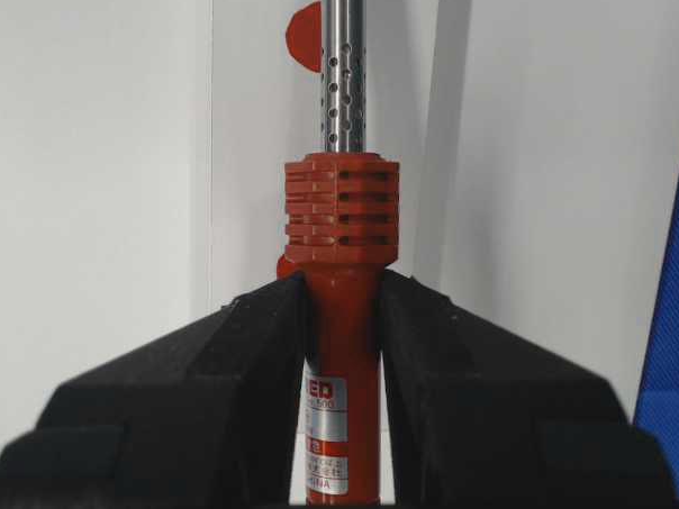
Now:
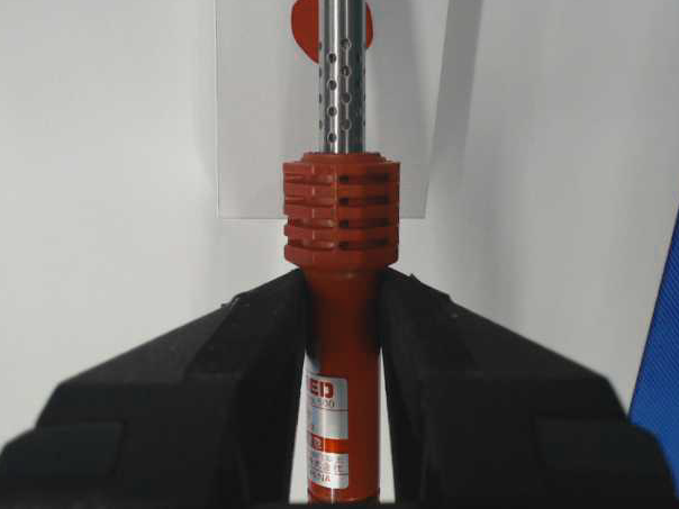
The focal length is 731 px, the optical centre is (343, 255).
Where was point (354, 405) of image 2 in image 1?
moved
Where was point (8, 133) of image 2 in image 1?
[44, 332]
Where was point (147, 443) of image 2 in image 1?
on the gripper
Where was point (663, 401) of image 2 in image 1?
out of view
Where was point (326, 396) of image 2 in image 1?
moved
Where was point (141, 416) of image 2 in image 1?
on the gripper
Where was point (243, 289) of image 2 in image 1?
hidden
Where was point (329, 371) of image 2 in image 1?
moved
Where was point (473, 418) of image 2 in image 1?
on the gripper
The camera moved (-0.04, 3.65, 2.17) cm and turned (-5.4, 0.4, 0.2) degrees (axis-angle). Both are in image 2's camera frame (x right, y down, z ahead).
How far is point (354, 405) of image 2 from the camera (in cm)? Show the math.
In image 1: it moved, so can't triangulate
Depth by eye ≈ 15.4 cm
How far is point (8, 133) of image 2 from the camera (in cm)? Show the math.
In image 1: (44, 332)
Lens distortion: small
With the camera's turn undone = (44, 332) rotated by (5.4, -0.4, -0.2) degrees = (40, 264)
Disparity in y = 264 − 133 = 131 px
Pixels from centre = 264 − 255 = 9 px
Depth = (focal length × move down − pixels from centre × move ahead) / disparity = (731 × 3.65 − 9 × 2.17) / 131 = (2668.15 − 19.53) / 131 = 2648.62 / 131 = 20.2 cm
